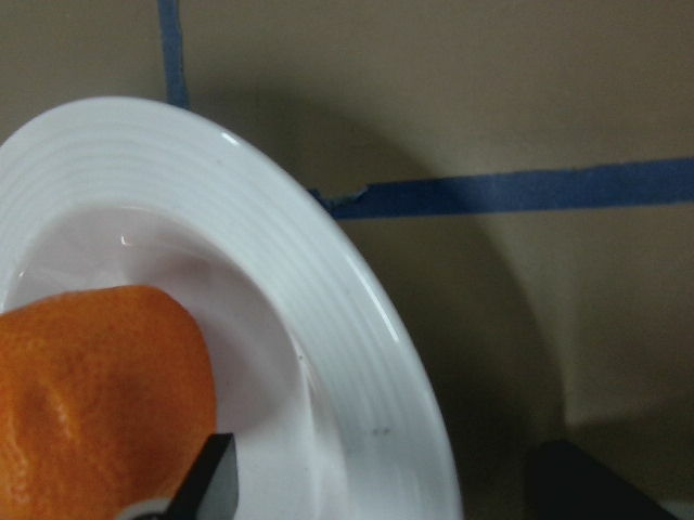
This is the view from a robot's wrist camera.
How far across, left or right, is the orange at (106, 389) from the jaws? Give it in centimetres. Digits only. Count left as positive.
7.4
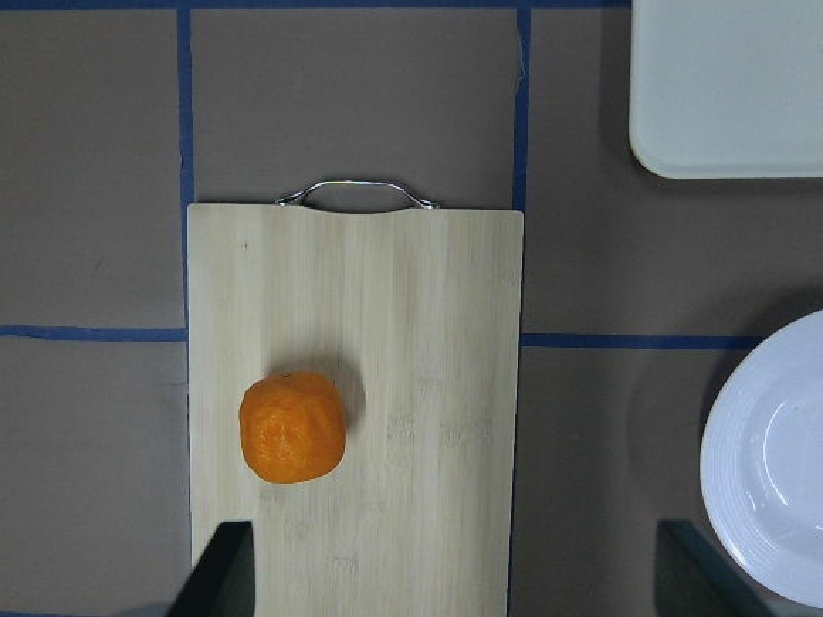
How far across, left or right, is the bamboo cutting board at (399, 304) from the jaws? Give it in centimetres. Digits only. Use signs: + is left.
1.4
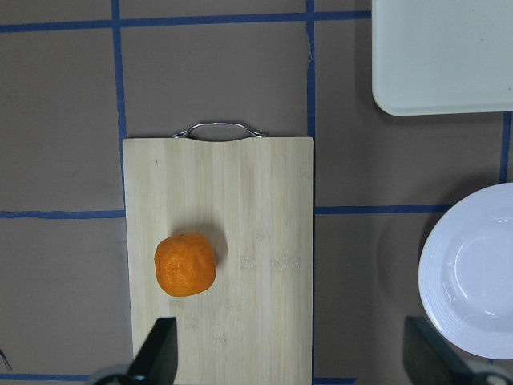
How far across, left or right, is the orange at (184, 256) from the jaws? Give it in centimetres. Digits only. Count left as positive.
9.8
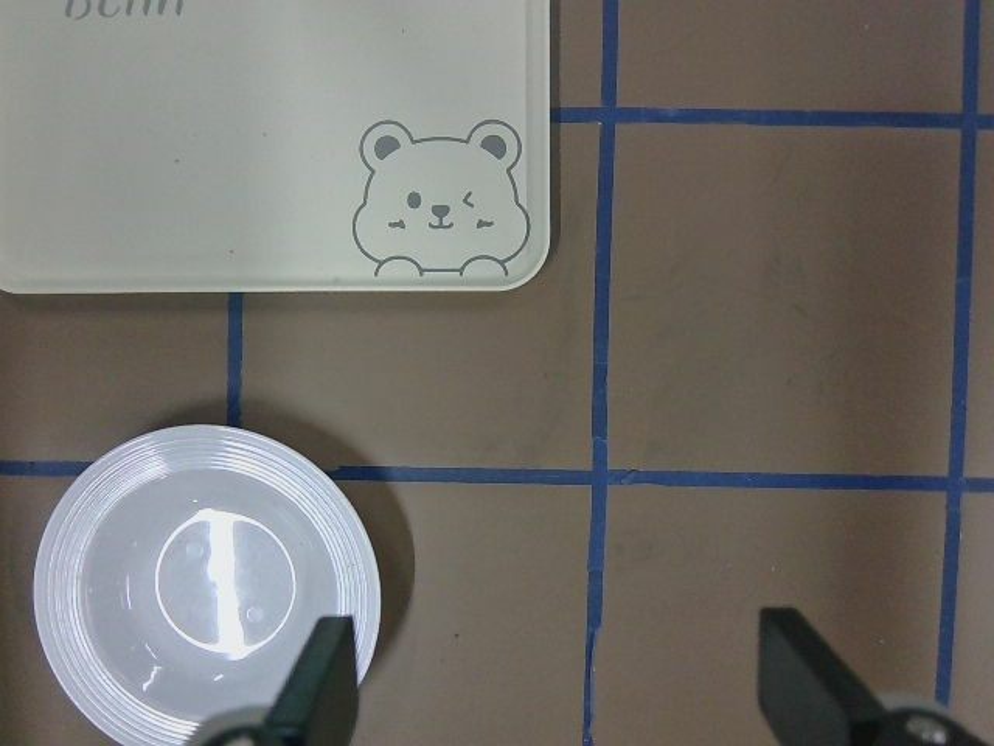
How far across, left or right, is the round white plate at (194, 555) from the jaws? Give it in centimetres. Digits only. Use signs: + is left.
21.6
